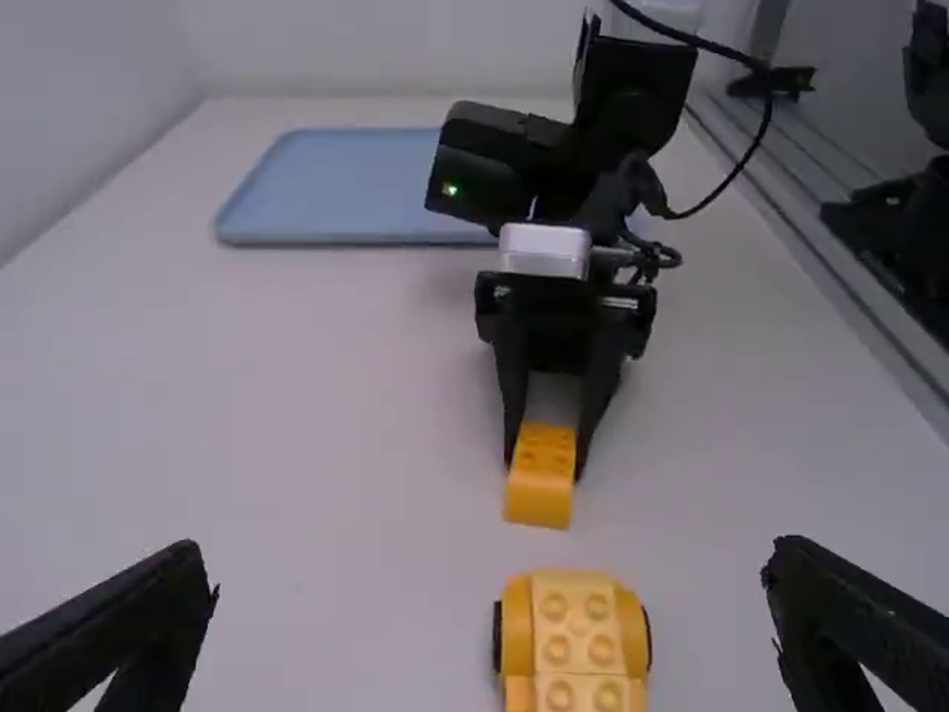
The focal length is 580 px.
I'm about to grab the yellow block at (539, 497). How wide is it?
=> Approx. 1.2 inches
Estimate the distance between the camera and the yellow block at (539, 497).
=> Approx. 11.2 inches
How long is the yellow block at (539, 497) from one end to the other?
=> Approx. 2.0 inches
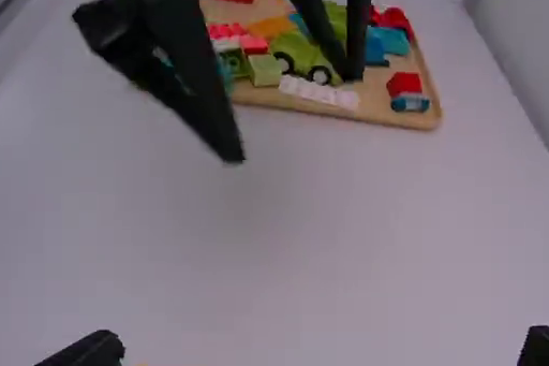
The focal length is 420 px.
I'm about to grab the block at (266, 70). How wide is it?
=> Approx. 1.3 inches
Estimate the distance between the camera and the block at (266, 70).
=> Approx. 18.9 inches
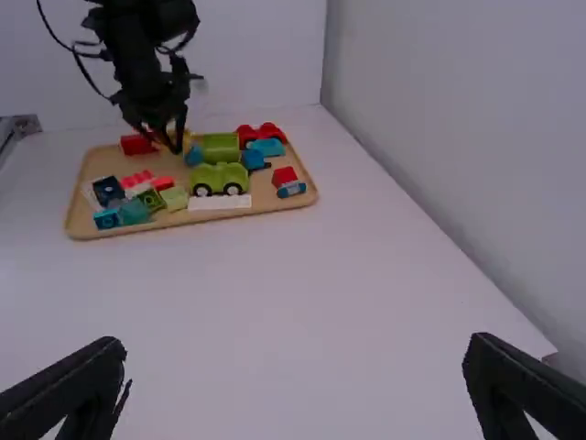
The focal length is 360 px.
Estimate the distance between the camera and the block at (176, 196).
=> Approx. 21.2 inches
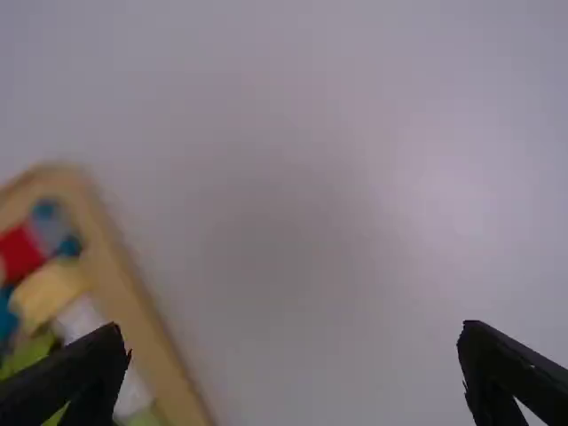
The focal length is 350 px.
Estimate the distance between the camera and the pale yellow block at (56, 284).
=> Approx. 10.1 inches
